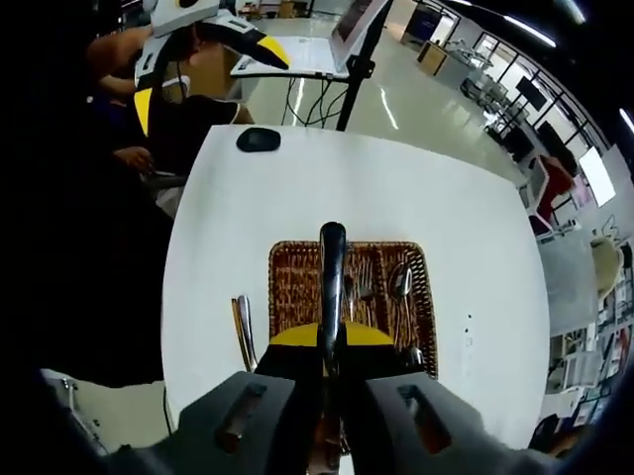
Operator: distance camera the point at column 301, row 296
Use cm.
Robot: Around 31.7cm
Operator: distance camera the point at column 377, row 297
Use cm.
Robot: Around 32.6cm
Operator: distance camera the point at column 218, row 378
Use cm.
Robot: Around 23.4cm
